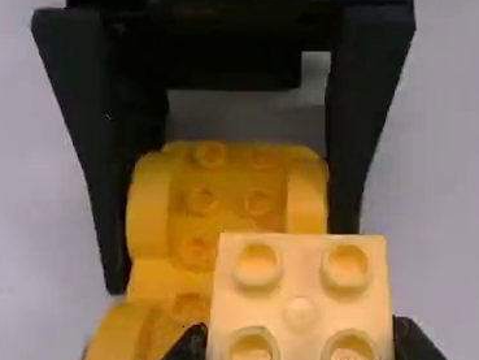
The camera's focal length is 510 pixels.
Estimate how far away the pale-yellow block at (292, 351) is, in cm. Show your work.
True span ≈ 3.1 cm
Edge pixels: (207, 351), (393, 351)
Apparent span = 393 - 207 = 186 px
Distance = focal length * true span / apparent span = 510 * 3.1 / 186 = 8.5 cm
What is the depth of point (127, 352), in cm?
11.2
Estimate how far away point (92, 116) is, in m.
0.130
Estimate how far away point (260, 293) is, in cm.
8.8
